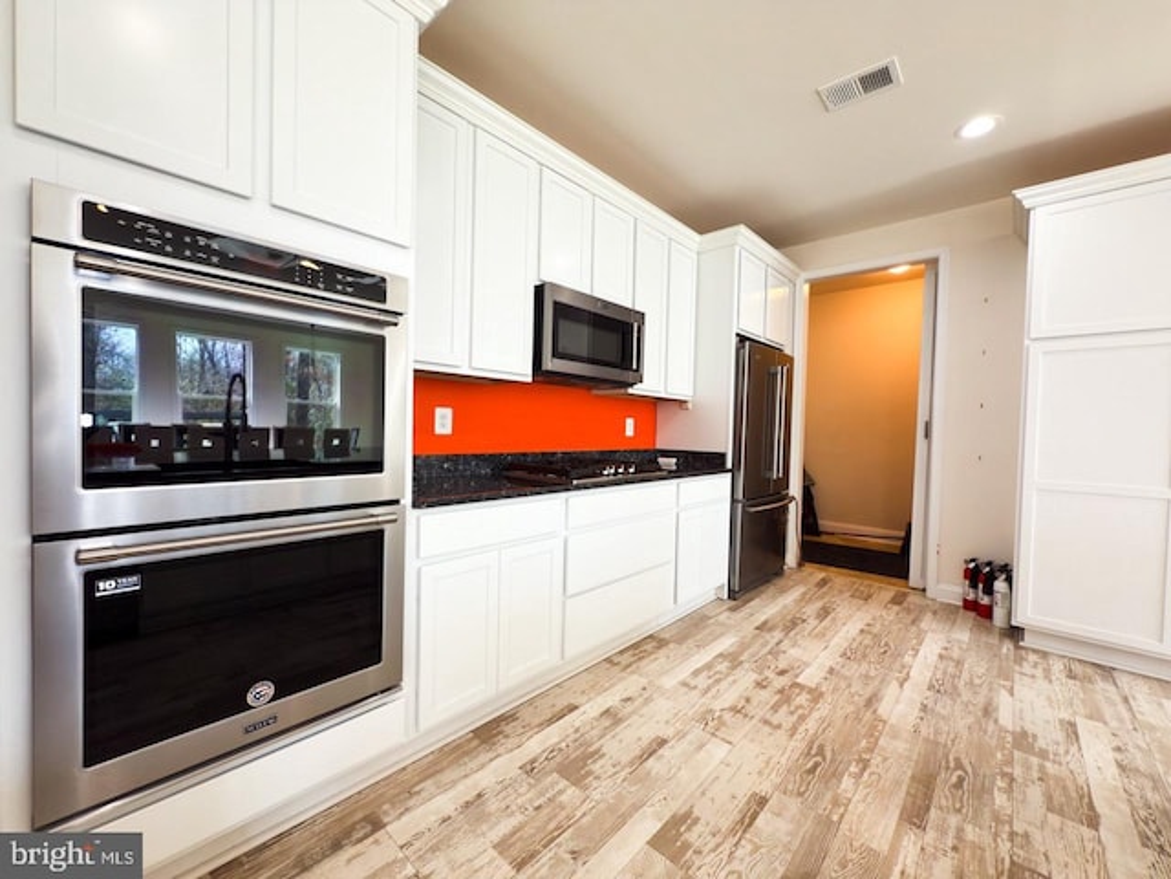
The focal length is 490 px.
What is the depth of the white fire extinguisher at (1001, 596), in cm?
300.2
